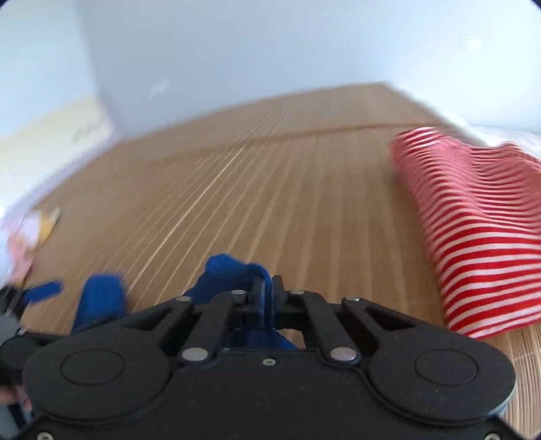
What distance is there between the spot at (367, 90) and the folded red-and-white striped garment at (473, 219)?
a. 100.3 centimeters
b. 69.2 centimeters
a
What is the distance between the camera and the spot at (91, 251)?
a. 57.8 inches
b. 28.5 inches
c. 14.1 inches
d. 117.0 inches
c
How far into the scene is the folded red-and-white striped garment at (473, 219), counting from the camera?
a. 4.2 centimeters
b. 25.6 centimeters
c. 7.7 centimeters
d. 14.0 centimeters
d
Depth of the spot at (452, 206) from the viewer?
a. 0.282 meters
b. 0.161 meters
b
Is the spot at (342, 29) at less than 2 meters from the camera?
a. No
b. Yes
b
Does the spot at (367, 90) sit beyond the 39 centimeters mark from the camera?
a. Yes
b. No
a
